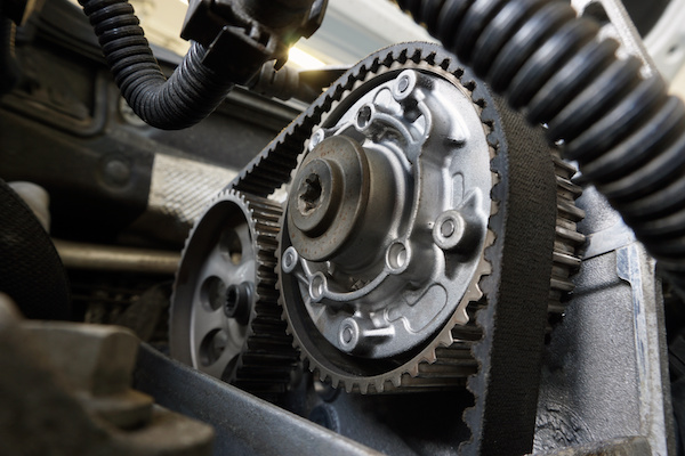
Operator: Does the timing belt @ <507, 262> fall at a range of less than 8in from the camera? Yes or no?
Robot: No.
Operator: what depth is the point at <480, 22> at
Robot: Approximately 9.4in.
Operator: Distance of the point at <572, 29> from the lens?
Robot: Approximately 9.1in.
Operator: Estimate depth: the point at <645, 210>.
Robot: Approximately 9.0in.
